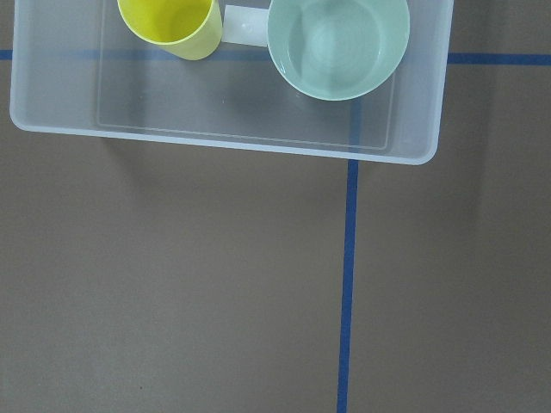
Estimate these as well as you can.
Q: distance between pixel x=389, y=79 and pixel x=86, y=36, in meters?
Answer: Approx. 0.29 meters.
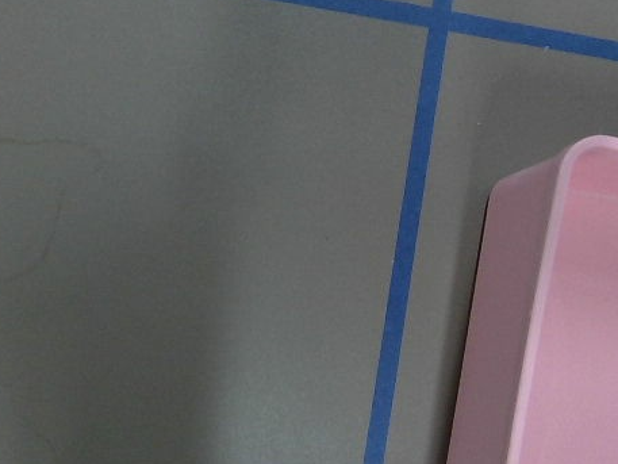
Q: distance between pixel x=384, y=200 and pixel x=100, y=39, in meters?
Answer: Approx. 0.16 meters.
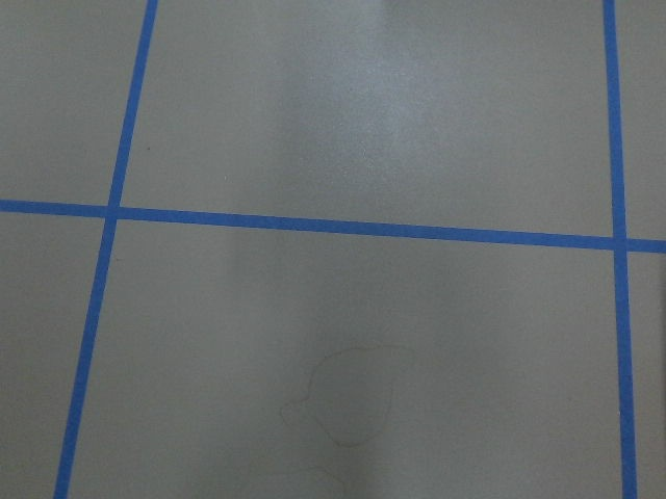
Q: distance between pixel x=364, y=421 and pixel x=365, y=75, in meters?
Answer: Approx. 0.28 meters.
